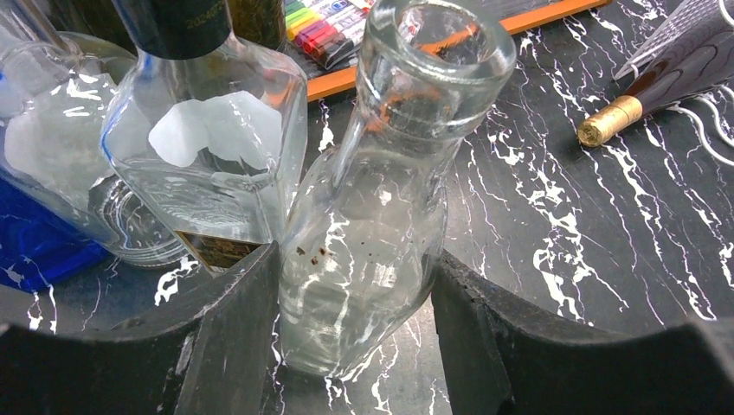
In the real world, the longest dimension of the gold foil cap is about 2.7 inches.
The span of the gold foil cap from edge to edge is 1.1 inches.
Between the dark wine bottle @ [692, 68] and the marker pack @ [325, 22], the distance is 15.3 inches.
